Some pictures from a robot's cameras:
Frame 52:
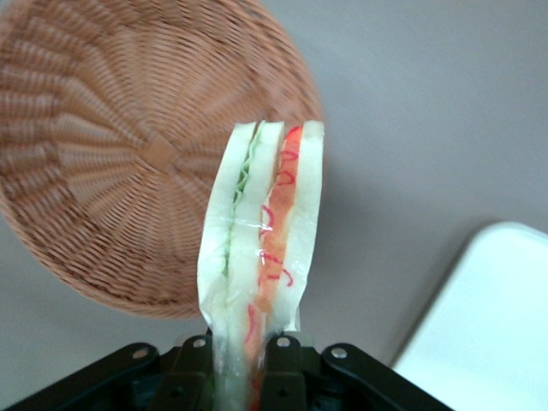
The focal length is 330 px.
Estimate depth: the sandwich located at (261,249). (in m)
approximately 0.129 m

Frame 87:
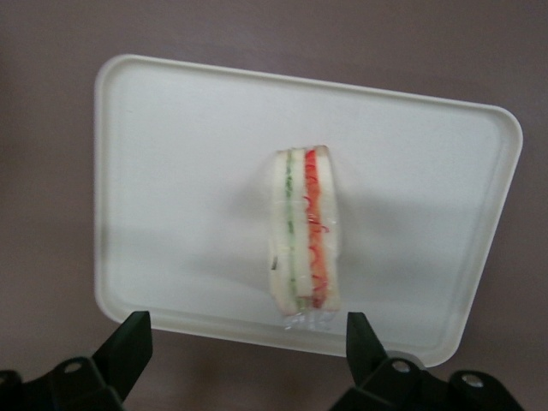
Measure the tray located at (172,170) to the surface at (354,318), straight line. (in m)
approximately 0.238 m

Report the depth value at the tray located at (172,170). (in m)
approximately 0.318 m

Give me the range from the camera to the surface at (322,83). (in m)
approximately 0.292 m

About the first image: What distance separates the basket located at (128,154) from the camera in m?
approximately 0.317 m

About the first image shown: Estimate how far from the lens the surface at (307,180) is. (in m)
approximately 0.143 m

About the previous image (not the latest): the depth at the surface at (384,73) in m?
approximately 0.282 m

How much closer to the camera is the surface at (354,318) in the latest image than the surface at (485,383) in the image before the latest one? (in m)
0.209 m

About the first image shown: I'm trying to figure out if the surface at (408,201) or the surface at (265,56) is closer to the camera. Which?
the surface at (265,56)

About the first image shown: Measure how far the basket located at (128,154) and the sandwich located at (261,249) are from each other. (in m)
approximately 0.242 m

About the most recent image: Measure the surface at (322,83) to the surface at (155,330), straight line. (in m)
approximately 0.305 m

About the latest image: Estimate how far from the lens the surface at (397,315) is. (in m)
approximately 0.342 m

